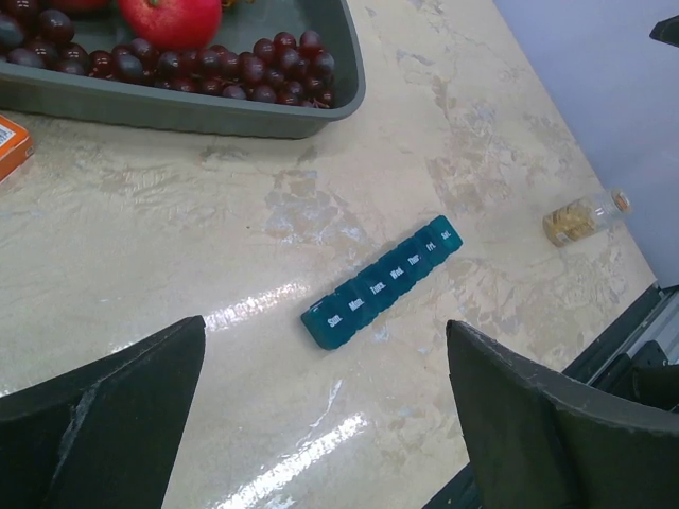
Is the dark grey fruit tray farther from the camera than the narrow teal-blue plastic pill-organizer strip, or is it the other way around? The narrow teal-blue plastic pill-organizer strip
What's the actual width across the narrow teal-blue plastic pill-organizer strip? 3.8cm
